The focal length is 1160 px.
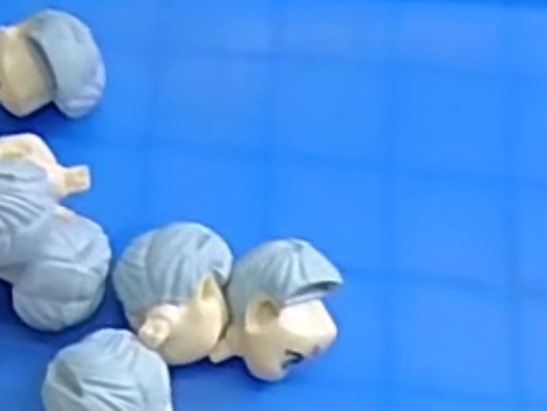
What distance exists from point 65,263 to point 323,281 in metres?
0.05

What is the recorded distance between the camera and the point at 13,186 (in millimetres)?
211

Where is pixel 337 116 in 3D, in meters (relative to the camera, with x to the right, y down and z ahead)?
(0.015, -0.021, 0.278)

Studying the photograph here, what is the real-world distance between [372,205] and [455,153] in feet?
0.08

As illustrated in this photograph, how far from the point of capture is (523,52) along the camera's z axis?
290 mm

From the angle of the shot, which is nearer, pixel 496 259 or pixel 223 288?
pixel 223 288

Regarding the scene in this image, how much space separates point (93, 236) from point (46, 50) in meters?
0.04

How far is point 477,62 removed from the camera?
28.7 centimetres

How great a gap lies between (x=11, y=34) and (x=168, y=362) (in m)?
0.08

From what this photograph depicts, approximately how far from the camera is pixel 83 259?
0.750 ft

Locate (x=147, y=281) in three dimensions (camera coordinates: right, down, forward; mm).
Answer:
(-25, 15, 231)

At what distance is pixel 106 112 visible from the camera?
0.883 feet

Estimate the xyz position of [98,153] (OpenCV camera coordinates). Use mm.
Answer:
(-40, -12, 263)

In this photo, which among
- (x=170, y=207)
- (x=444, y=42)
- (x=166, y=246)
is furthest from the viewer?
(x=444, y=42)

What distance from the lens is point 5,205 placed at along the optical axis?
211 mm

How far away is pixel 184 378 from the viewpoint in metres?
0.24

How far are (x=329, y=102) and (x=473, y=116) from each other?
0.03 m

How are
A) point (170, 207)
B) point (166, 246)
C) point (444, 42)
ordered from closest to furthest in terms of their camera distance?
point (166, 246)
point (170, 207)
point (444, 42)

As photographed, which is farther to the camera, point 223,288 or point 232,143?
point 232,143

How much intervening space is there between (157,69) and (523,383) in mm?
109

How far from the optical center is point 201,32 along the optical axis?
0.935 ft

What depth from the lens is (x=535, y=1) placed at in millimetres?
298
